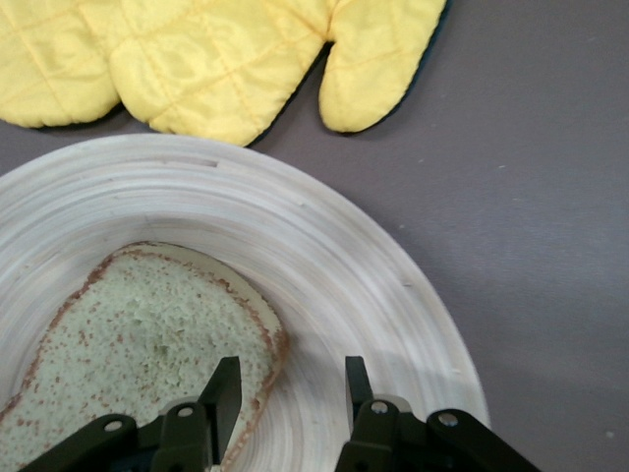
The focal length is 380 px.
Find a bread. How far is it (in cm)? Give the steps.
Pixel: (139, 341)
Edge pixels: (36, 357), (286, 355)
Size in the image = sqrt((286 - 36)^2 + (357 - 355)^2) = 250 px
Real size: about 11.7 cm
Depth = focal length * real size / size in the image = 380 * 11.7 / 250 = 17.8 cm
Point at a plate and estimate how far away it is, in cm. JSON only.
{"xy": [348, 294], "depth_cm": 17.6}
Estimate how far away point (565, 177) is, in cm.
20.1
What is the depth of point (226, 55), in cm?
19.1
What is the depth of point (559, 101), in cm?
20.1
